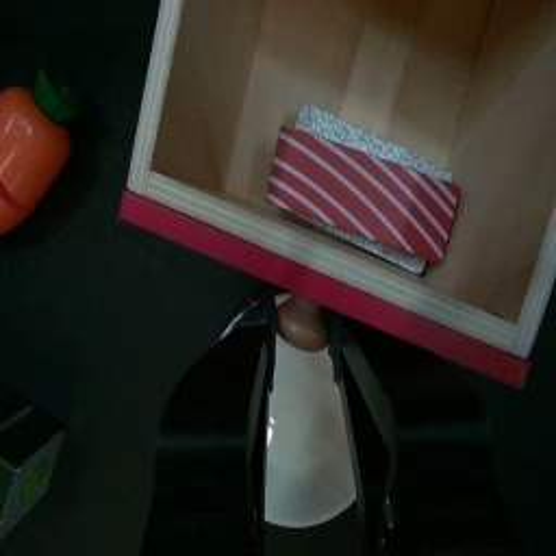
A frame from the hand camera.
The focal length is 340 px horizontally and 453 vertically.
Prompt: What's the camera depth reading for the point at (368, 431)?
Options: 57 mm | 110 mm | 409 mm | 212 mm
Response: 110 mm

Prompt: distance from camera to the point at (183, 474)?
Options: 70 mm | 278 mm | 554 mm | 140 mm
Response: 70 mm

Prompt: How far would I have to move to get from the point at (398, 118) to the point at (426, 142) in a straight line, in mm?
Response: 15 mm

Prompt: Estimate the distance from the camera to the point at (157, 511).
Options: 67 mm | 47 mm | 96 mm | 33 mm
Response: 67 mm

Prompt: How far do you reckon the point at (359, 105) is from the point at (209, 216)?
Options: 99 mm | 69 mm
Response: 99 mm

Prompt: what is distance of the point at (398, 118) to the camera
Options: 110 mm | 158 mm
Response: 158 mm

